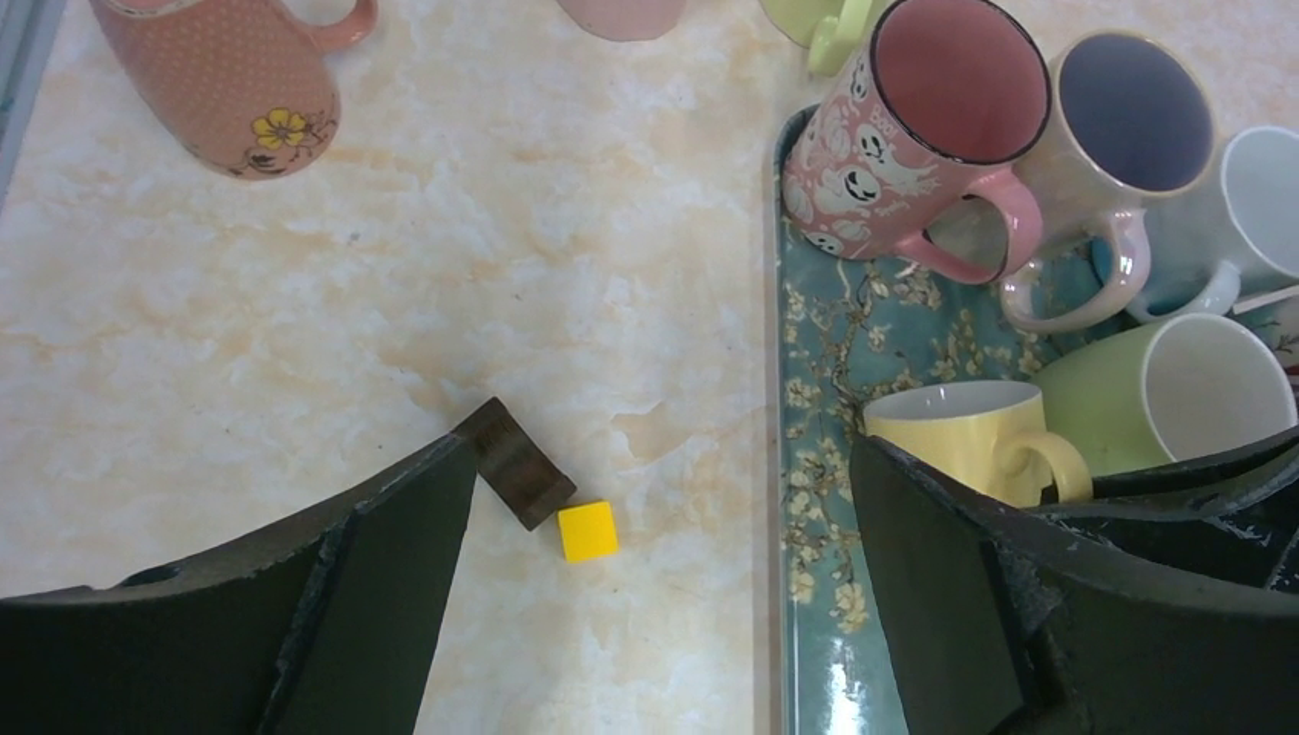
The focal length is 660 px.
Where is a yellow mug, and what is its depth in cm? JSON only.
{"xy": [967, 424], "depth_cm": 28.1}
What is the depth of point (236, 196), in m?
0.337
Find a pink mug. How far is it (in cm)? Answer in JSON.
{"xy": [932, 115], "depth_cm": 34.7}
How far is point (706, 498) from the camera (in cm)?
35.1
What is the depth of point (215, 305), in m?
0.325
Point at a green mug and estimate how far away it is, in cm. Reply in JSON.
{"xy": [1171, 394], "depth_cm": 34.5}
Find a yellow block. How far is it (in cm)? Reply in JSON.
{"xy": [588, 532], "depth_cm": 31.2}
